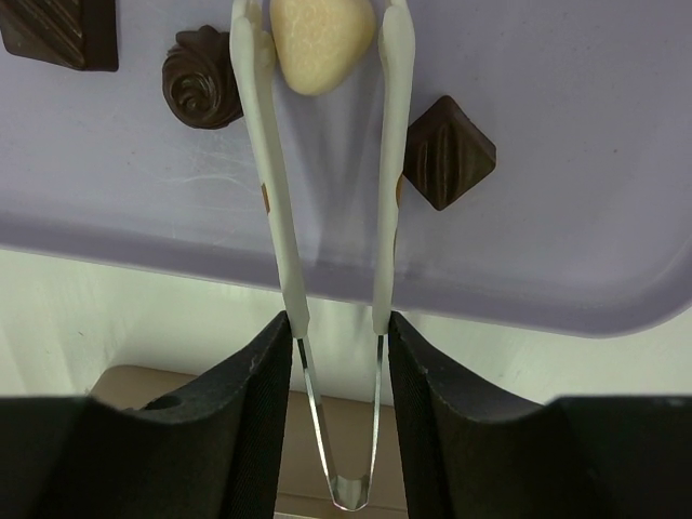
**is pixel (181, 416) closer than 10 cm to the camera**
Yes.

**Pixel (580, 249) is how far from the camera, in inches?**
Approx. 6.3 in.

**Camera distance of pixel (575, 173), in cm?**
Approx. 14.5 cm.

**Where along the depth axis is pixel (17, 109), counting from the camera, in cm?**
Approx. 14.2 cm.

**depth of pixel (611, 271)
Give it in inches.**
Approx. 6.5 in.

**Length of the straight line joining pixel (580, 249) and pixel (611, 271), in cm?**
Approx. 1.8 cm.

